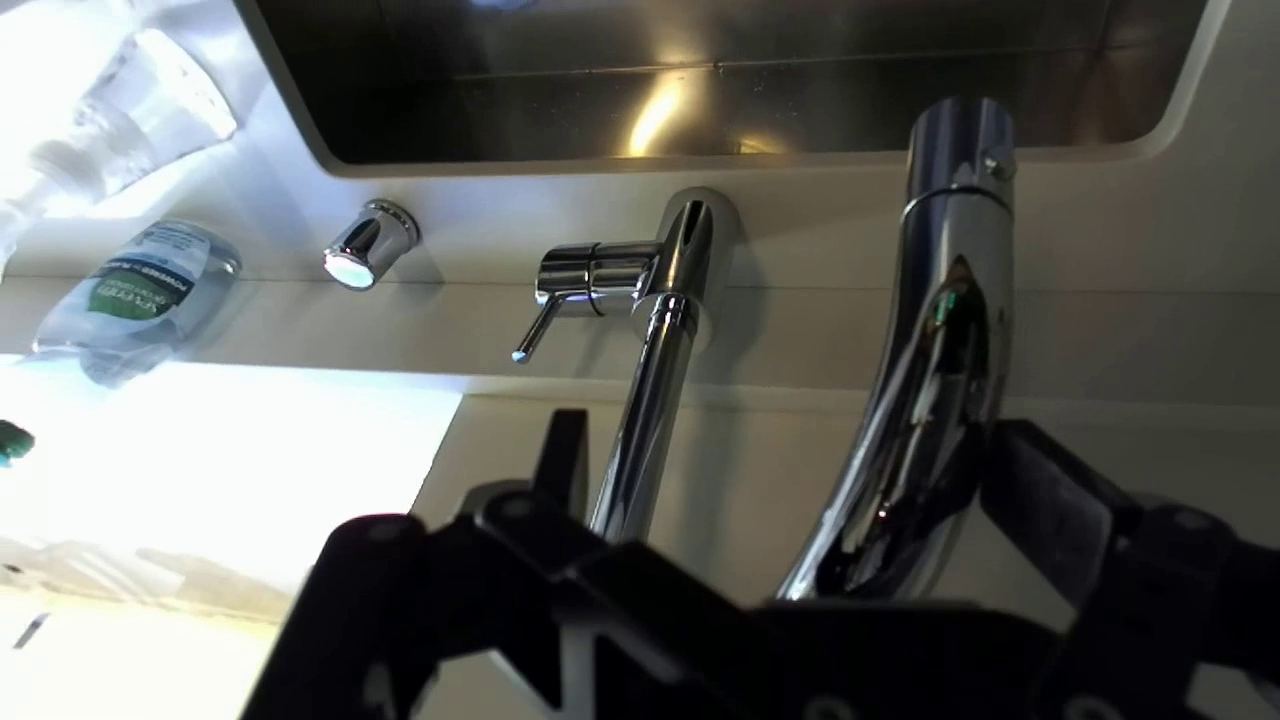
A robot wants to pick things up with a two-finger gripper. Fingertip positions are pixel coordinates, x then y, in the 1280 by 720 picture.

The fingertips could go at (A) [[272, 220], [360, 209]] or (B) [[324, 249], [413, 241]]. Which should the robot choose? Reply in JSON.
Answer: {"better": "B", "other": "slips"}

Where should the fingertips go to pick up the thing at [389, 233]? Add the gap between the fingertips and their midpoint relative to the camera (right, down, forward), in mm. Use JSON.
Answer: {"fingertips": [[331, 218], [406, 269]], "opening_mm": 64, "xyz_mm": [-207, -89, 550]}

